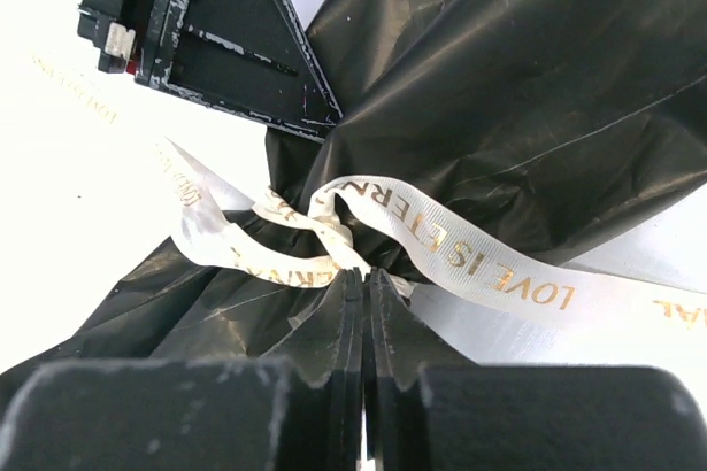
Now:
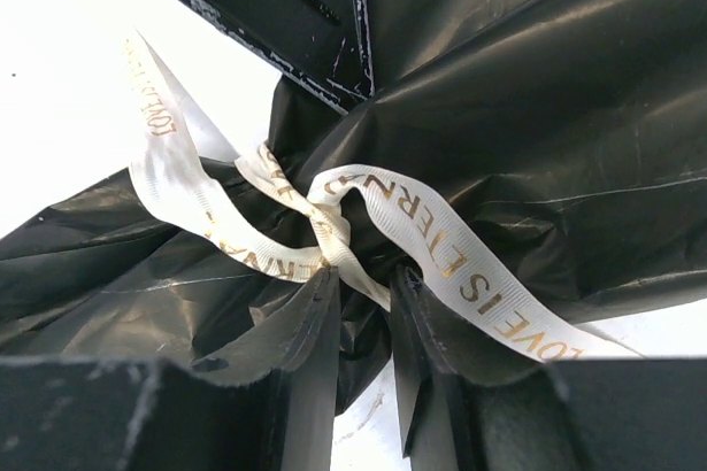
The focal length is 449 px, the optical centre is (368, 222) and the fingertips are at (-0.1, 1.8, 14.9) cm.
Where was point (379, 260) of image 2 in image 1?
[386, 255]
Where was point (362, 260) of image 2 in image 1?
[370, 258]
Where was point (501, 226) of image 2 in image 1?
[477, 200]
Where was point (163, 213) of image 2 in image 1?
[201, 258]
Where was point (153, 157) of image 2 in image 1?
[187, 221]
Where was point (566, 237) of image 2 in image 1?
[534, 195]
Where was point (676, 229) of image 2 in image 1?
[621, 164]
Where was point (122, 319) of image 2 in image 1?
[192, 348]
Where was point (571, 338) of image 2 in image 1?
[560, 277]
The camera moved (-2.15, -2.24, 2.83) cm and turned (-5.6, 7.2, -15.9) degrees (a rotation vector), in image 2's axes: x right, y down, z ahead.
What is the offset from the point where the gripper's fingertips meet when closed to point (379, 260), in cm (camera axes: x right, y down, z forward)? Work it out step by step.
Match in image 1: (386, 255)
Lens distortion: small
Corrected for the turn = (386, 255) rotated by (5.6, -7.2, 15.9) degrees = (326, 207)
Disparity in x = 326 − 379 = -53 px
Pixels from centre = 326 − 368 = -42 px
Depth = (focal length × move right − pixels from centre × move ahead) / disparity = (449 × (-2.15) − (-42) × 2.83) / (-53) = (-965.35 − (-118.86)) / (-53) = -846.49 / (-53) = 16.0 cm
Right of the camera = (x − centre x) × depth / focal length = (379 − 368) × 16.0 / 449 = 0.4 cm
Down from the camera = (y − centre y) × depth / focal length = (260 − 222) × 16.0 / 449 = 1.4 cm
Offset = (right, down, depth) − fingertips = (0.4, 1.4, 16.0) − (-0.1, 1.8, 14.9) = (0.5, -0.4, 1.1) cm
Between the fingers? maybe
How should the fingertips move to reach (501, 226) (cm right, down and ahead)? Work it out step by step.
Match in image 1: (477, 200)
Lens distortion: small
Corrected for the turn = (477, 200) rotated by (5.6, -7.2, 15.9) degrees = (428, 180)
Disparity in x = 428 − 501 = -73 px
Pixels from centre = 428 − 368 = 60 px
Depth = (focal length × move right − pixels from centre × move ahead) / disparity = (449 × (-2.15) − 60 × 2.83) / (-73) = (-965.35 − 169.8) / (-73) = -1135.15 / (-73) = 15.6 cm
Right of the camera = (x − centre x) × depth / focal length = (501 − 368) × 15.6 / 449 = 4.6 cm
Down from the camera = (y − centre y) × depth / focal length = (226 − 222) × 15.6 / 449 = 0.1 cm
Offset = (right, down, depth) − fingertips = (4.6, 0.1, 15.6) − (-0.1, 1.8, 14.9) = (4.7, -1.7, 0.7) cm
Between the fingers? no
